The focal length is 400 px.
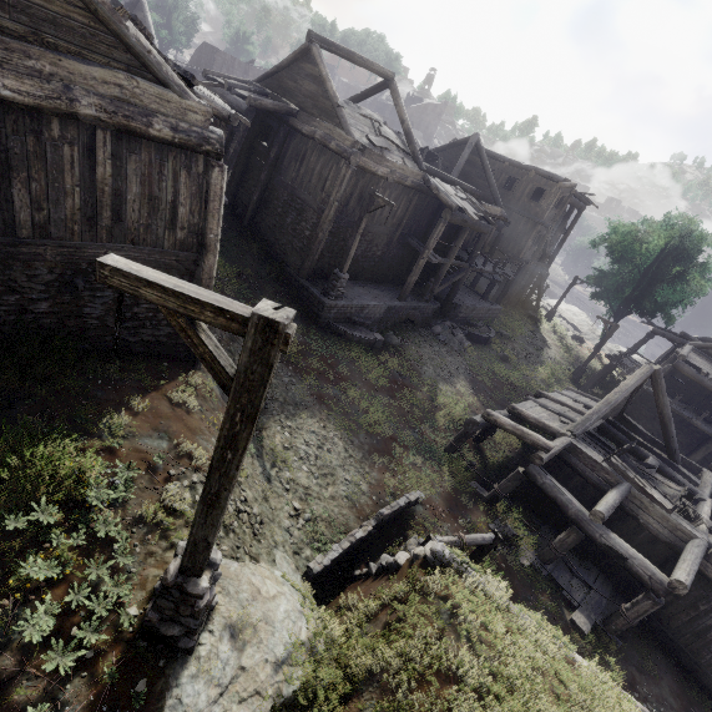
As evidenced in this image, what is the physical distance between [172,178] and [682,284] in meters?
38.1

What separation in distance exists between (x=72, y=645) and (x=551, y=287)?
7798 cm

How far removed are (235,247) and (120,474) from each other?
529 inches

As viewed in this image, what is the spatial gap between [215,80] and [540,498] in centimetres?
2364

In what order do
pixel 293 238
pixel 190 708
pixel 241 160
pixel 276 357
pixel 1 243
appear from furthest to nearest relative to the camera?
pixel 241 160, pixel 293 238, pixel 1 243, pixel 190 708, pixel 276 357

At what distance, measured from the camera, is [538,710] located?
218 inches

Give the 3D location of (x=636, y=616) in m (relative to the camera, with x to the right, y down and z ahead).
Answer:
(7.84, 7.31, 11.47)

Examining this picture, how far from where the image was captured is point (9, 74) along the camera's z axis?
561cm

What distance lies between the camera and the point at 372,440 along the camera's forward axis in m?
14.1

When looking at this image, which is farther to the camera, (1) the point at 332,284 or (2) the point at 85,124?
(1) the point at 332,284

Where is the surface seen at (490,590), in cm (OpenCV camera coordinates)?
(242, 423, 728)

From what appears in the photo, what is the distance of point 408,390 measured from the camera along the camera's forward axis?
57.4 ft

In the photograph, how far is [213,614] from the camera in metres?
5.58

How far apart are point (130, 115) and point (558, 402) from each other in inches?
761

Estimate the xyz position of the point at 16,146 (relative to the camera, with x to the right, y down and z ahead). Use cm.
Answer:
(-532, -328, 606)

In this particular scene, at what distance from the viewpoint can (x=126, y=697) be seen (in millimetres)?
4421

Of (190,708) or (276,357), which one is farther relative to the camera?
(190,708)

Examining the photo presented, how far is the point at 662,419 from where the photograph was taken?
17676mm

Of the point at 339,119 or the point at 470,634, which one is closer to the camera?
the point at 470,634

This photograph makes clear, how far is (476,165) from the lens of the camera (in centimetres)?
2729

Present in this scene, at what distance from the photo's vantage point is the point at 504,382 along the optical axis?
2351 centimetres

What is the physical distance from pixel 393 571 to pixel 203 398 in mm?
5991

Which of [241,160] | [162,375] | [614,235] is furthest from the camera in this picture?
[614,235]
